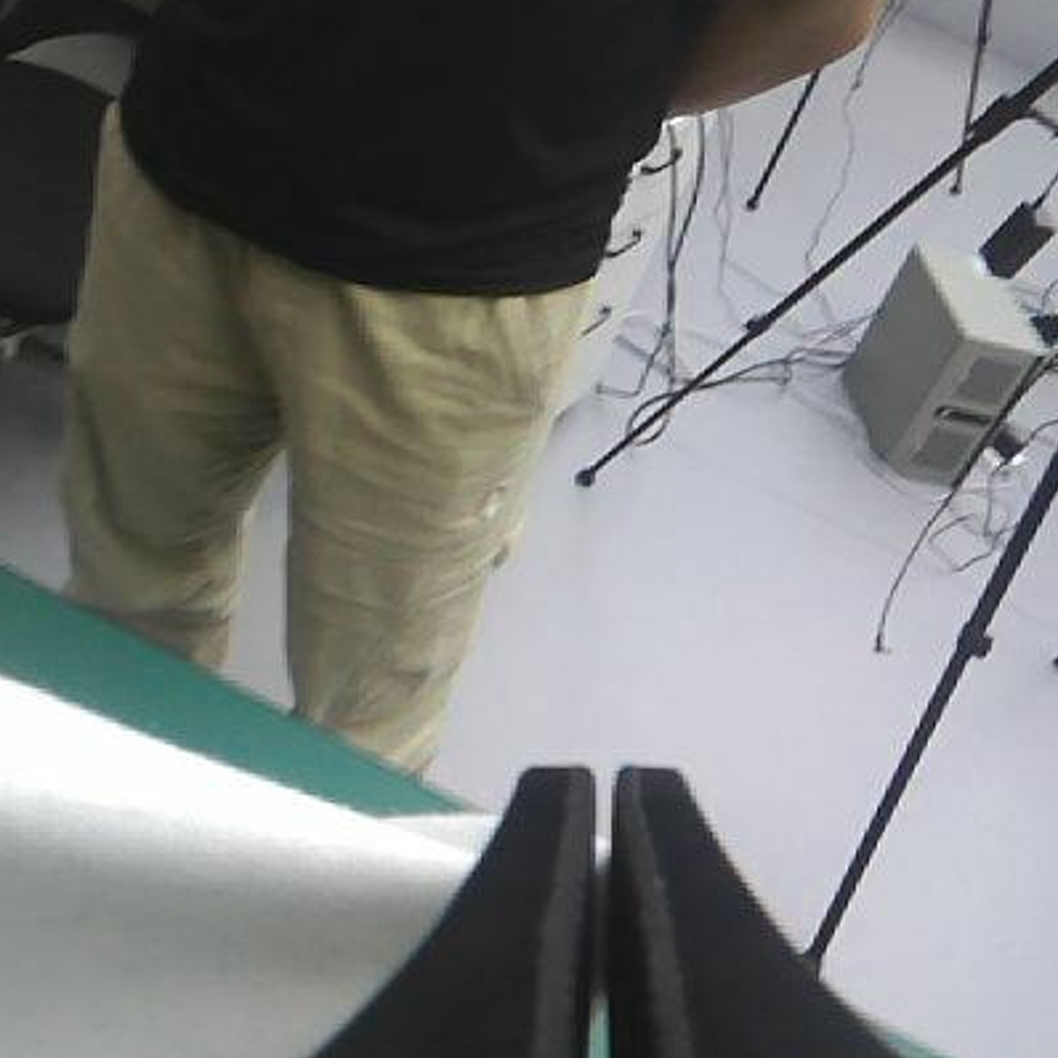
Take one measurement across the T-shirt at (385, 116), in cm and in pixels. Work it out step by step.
True span ≈ 34.3 cm
Opposite edges: (123, 116), (663, 116)
Span in pixels = 663 - 123 = 540 px
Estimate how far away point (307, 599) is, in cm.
100.8
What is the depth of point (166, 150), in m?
0.813
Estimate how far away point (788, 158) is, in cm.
346.3
